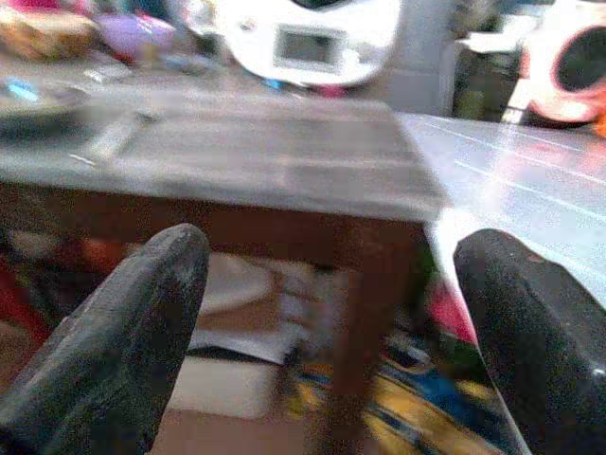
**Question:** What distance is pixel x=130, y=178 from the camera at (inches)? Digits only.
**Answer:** 12.6

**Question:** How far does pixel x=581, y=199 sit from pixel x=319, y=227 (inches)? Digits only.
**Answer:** 9.7

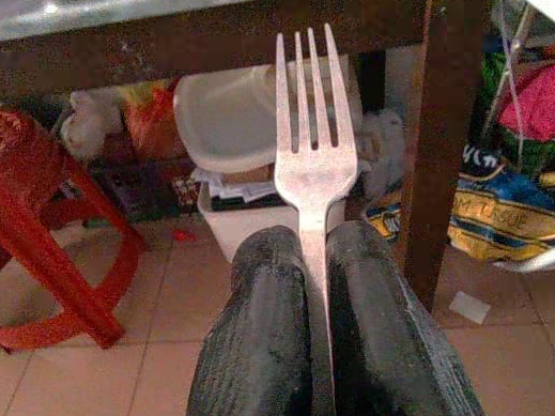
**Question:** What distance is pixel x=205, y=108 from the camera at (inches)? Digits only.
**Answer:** 42.8

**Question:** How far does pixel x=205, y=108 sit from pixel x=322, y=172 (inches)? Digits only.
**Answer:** 40.1

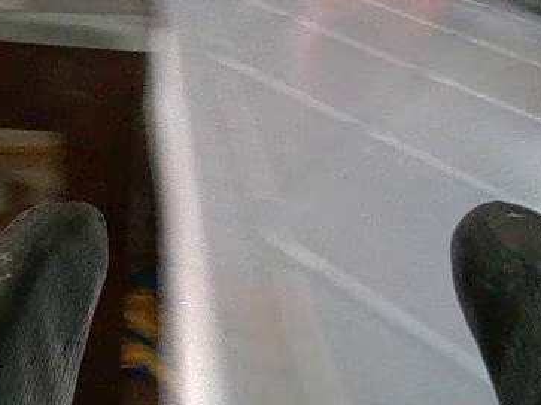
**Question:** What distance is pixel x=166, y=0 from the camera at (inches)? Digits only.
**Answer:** 16.7

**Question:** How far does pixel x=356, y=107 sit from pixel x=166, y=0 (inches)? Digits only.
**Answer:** 7.2

